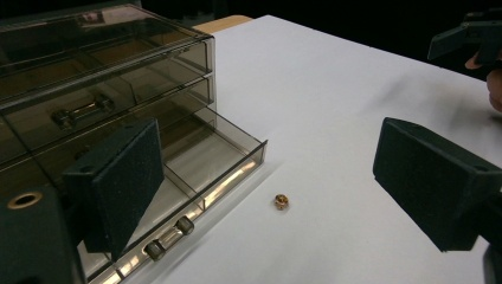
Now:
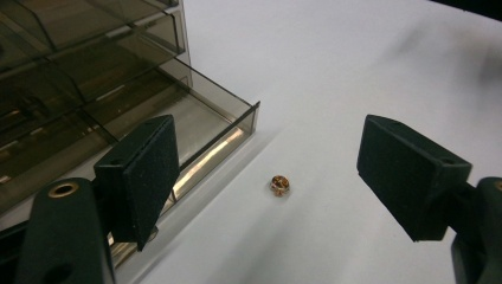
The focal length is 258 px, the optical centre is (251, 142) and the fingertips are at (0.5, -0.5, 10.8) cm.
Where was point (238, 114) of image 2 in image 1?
[251, 148]
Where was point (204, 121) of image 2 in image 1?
[224, 153]
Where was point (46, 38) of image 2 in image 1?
[133, 97]
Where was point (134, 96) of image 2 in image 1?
[173, 134]
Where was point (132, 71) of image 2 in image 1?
[177, 116]
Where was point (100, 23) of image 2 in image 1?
[163, 86]
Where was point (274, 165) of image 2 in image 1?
[277, 187]
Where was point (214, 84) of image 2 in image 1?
[233, 126]
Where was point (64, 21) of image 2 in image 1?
[144, 87]
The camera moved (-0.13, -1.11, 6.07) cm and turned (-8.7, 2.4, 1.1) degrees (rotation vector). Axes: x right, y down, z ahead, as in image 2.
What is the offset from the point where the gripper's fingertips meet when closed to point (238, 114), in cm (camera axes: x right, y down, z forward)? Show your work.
Same point in image 1: (251, 148)
Lens distortion: small
With the camera's turn undone = (251, 148) rotated by (8.7, -2.4, -1.1) degrees = (240, 109)
Shift in y = 109 - 114 = -5 px, too small to triangulate
Depth by eye ~ 18.6 cm
Right of the camera = (x - centre x) * depth / focal length = (238 - 251) * 18.6 / 258 = -0.9 cm
Down from the camera = (y - centre y) * depth / focal length = (114 - 142) * 18.6 / 258 = -2.0 cm
Offset = (right, down, depth) - fingertips = (-0.9, -2.0, 18.6) - (0.5, -0.5, 10.8) = (-1.4, -1.5, 7.8) cm
If I closed now, would that point be between the fingertips? no
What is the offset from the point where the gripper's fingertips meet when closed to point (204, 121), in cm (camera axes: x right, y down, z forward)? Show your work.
Same point in image 1: (224, 153)
Lens distortion: small
With the camera's turn undone = (224, 153) rotated by (8.7, -2.4, -1.1) degrees = (213, 114)
Shift in x = 213 - 204 = 9 px, too small to triangulate
Depth by eye ~ 19.9 cm
Right of the camera = (x - centre x) * depth / focal length = (204 - 251) * 19.9 / 258 = -3.6 cm
Down from the camera = (y - centre y) * depth / focal length = (121 - 142) * 19.9 / 258 = -1.6 cm
Offset = (right, down, depth) - fingertips = (-3.6, -1.6, 19.9) - (0.5, -0.5, 10.8) = (-4.1, -1.1, 9.1) cm
If I closed now, would that point be between the fingertips? no
